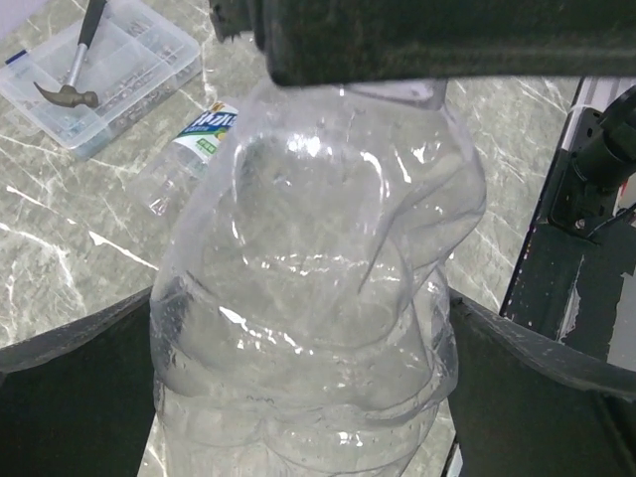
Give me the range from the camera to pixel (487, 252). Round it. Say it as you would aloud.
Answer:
forty-nine centimetres
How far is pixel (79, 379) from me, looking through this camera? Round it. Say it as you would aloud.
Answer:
nine centimetres
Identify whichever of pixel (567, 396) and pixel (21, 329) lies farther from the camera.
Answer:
pixel (21, 329)
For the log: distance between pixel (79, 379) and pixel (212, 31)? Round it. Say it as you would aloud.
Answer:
sixty centimetres
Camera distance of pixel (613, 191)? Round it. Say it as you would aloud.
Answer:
fifty-two centimetres
